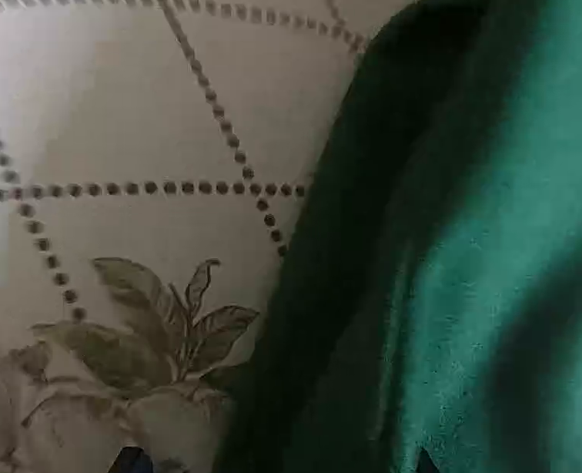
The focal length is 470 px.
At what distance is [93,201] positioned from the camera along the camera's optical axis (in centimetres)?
12.2

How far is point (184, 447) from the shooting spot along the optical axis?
123 millimetres

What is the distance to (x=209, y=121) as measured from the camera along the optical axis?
0.457 ft

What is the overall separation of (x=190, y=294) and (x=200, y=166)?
1.49 inches

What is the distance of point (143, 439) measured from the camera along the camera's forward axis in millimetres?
118

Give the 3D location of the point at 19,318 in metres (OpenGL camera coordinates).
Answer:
(-0.072, -0.019, -0.109)

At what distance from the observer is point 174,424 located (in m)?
0.123

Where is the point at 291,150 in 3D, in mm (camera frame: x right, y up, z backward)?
(0, 28, -151)

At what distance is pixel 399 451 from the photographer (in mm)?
90

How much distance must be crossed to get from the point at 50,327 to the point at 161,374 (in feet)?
0.112

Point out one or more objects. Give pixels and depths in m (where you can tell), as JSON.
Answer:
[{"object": "tablecloth", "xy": [114, 115], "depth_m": 0.126}, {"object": "dark green sweater", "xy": [499, 237]}]

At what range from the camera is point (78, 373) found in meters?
0.114

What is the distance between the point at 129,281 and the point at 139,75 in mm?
62

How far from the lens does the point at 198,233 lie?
134 millimetres

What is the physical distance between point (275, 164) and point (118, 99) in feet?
0.172
